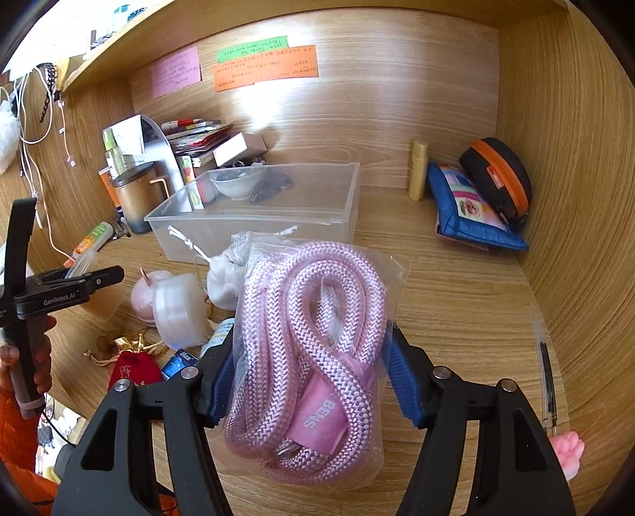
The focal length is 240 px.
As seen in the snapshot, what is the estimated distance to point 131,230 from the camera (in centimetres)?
39.4

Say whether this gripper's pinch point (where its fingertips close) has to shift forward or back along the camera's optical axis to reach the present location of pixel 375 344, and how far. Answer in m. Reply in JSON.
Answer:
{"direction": "back", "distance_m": 0.037}

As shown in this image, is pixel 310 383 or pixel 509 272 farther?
pixel 509 272

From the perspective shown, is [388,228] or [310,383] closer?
[310,383]

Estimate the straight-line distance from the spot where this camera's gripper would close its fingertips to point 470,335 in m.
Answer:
0.16

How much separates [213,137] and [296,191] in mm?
196

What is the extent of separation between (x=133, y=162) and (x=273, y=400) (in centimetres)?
52.5

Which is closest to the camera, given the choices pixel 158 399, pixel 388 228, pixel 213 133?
pixel 158 399

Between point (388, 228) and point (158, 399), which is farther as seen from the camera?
point (388, 228)

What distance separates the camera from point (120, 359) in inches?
6.17

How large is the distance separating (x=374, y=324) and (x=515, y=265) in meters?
0.29

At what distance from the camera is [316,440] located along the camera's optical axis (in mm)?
71

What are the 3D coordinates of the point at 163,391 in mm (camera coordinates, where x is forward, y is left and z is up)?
(60, 48, -41)

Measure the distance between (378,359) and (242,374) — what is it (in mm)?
54

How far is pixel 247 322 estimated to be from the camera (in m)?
0.10

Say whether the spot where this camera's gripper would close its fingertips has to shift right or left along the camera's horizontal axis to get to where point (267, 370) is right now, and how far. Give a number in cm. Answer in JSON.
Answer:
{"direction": "left", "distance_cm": 1.9}

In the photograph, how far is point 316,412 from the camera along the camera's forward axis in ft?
0.25

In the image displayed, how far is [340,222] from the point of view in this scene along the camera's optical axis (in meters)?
0.20

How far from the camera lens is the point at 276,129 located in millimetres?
407

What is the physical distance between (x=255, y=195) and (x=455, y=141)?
0.36 meters

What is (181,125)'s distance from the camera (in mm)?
385

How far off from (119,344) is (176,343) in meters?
0.07

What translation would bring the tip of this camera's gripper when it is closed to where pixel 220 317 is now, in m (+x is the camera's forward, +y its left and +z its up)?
(0.098, 0.094, -0.017)

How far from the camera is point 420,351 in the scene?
3.35 inches

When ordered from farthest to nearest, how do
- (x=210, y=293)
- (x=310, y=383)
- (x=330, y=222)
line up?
(x=330, y=222)
(x=210, y=293)
(x=310, y=383)

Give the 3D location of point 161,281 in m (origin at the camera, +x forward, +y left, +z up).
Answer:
(0.179, 0.129, -0.015)

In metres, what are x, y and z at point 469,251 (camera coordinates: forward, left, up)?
(0.275, -0.205, 0.016)
